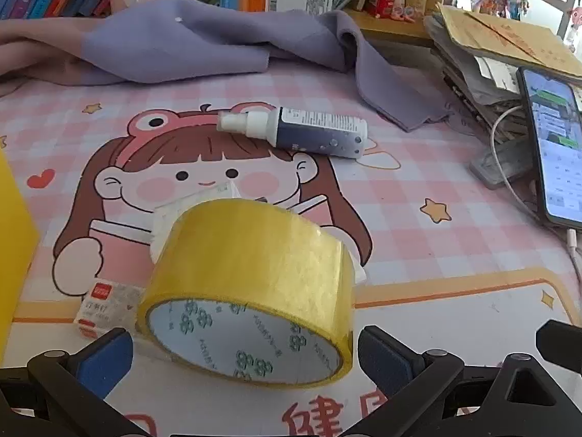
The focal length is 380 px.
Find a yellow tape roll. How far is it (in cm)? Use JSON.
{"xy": [249, 290], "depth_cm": 12.1}
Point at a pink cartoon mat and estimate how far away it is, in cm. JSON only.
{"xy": [425, 244], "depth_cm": 24.3}
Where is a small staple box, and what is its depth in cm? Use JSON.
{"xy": [107, 303], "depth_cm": 18.9}
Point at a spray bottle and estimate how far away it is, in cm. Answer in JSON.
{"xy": [297, 131], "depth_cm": 28.2}
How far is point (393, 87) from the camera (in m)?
0.371
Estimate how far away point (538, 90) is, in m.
0.269
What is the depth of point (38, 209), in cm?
25.5
